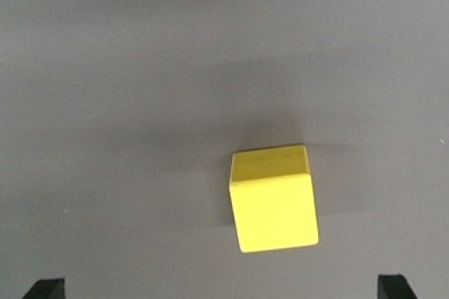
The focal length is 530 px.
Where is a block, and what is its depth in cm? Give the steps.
Location: (272, 198)
Endpoints: (266, 147), (278, 249)
Apparent span = sqrt((278 - 266)**2 + (249 - 147)**2) = 103 px
True span ~ 6.6 cm
Distance = focal length * true span / apparent span = 530 * 6.6 / 103 = 34.0 cm
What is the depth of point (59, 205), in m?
0.379
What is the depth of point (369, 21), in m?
0.333
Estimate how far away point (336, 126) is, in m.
0.355
